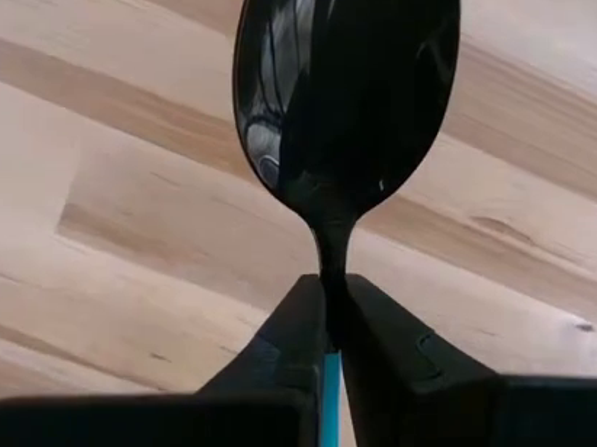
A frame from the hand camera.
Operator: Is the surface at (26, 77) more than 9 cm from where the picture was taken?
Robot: yes
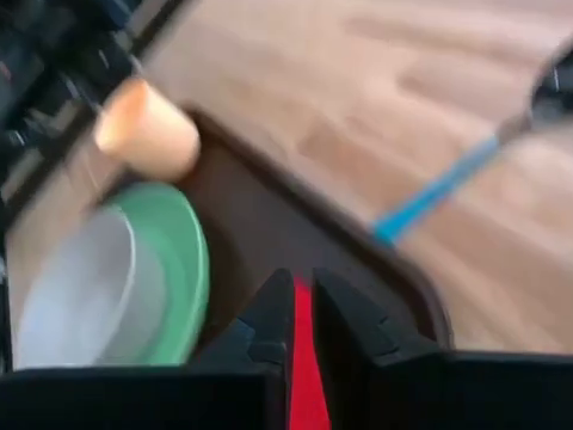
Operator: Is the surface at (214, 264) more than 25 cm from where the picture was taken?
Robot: yes
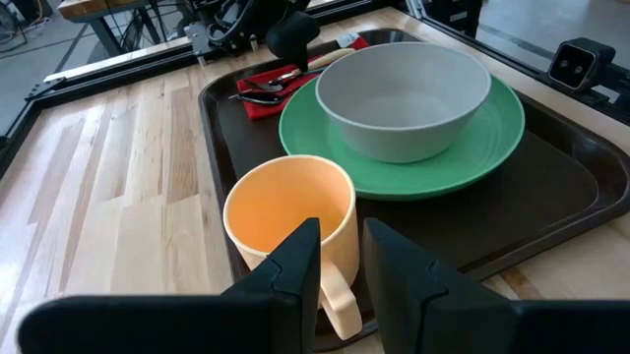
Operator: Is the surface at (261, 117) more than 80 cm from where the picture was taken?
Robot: no
